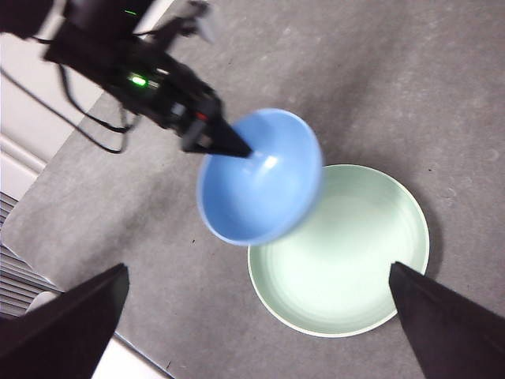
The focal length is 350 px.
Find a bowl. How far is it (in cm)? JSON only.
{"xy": [259, 178], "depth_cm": 40.5}
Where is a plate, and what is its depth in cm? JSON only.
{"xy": [346, 260], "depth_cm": 39.5}
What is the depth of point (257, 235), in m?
0.368
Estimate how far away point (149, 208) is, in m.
0.585
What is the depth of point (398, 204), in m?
0.393
